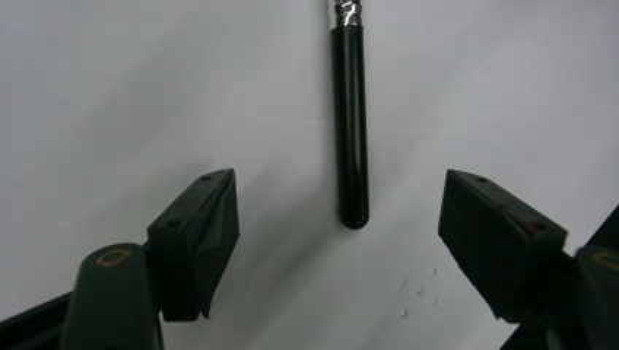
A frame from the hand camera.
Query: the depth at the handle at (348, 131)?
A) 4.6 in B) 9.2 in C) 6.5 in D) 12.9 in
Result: A)
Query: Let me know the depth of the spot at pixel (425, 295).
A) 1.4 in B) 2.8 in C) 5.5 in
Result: C)
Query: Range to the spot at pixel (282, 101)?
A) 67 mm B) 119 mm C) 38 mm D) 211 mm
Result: B)
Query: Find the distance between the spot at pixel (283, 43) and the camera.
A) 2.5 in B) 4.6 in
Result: B)
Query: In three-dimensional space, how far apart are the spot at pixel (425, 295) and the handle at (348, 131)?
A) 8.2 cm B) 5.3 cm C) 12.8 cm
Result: A)
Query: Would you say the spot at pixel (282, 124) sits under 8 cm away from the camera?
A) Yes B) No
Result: B)
